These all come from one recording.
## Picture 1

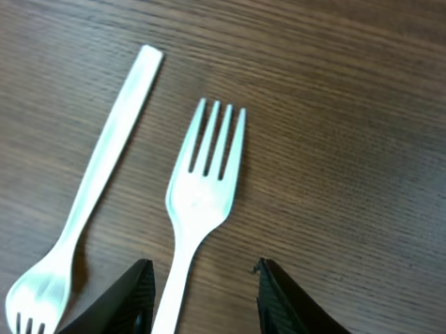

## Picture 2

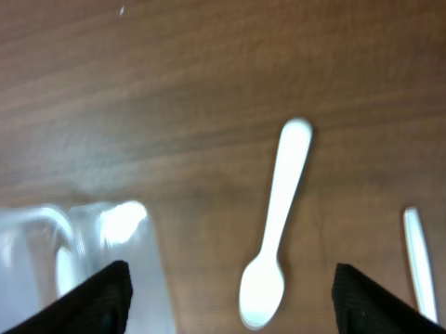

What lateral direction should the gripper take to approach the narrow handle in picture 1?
left

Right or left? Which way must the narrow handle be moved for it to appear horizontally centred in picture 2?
left

